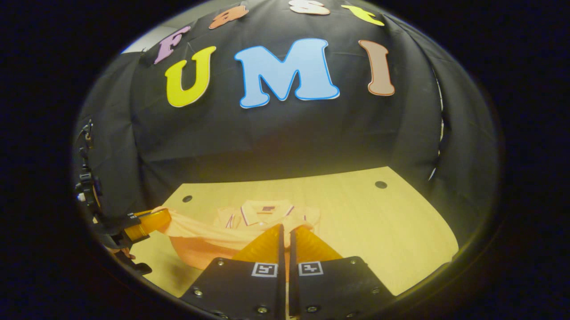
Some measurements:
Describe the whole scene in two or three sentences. A gripper with yellow-orange fingers and black-and-white markers faces a light wood-look table with a peach-coloured shirt on it. Another orange gripper at the left is at the shirt's sleeve. Behind the table hangs a dark cloth with big colourful letters, including UMI.
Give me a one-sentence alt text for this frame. A fisheye gripper view of a peach polo shirt on a pale table, with colorful letters on a black cloth behind it.
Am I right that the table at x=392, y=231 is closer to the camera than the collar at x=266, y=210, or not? Yes.
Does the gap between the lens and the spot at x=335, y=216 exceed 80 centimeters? No.
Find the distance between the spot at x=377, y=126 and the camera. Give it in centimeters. 48.1 centimeters.
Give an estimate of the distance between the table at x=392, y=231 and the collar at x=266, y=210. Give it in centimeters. 40.2 centimeters.
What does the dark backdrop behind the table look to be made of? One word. Fabric
